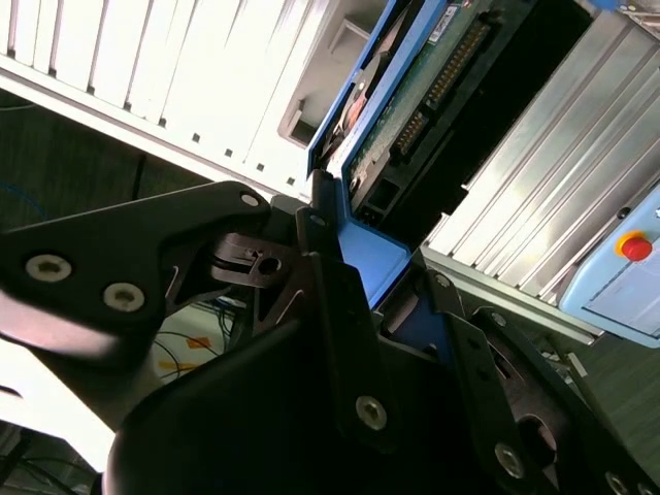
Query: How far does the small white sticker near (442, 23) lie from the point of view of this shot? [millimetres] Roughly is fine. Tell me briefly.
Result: Somewhere near 131 mm.
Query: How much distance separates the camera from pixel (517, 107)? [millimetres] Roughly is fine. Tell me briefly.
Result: Approximately 111 mm.
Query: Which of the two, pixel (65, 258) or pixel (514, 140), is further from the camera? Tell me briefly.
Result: That would be pixel (514, 140).
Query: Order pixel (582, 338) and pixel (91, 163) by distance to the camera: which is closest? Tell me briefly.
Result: pixel (582, 338)
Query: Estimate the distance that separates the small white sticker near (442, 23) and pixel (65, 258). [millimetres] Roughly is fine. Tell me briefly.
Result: Roughly 126 mm in a straight line.
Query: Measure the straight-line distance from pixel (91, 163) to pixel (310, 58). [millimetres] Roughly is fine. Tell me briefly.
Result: Just about 1203 mm.
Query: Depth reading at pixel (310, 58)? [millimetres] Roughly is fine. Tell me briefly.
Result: Pixel (310, 58) sits about 419 mm away.
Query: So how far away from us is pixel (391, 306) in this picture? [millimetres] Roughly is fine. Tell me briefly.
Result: Estimated at 134 mm.
